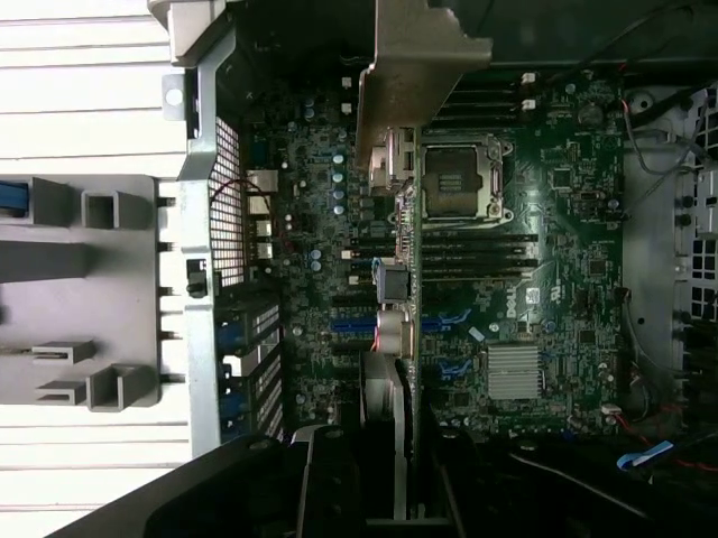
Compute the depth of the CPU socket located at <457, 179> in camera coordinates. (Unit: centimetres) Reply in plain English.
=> The camera sees the CPU socket located at <457, 179> at a depth of 36.1 cm.
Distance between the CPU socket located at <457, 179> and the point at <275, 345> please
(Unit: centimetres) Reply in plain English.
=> As the crow flies, the CPU socket located at <457, 179> to the point at <275, 345> is 19.8 cm.
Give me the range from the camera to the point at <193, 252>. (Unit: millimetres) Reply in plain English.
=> The camera sees the point at <193, 252> at a depth of 222 mm.
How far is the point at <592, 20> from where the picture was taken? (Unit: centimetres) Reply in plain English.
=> The range from the camera to the point at <592, 20> is 28.7 cm.
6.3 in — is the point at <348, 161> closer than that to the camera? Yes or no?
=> no
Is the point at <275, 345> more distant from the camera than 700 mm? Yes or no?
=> no
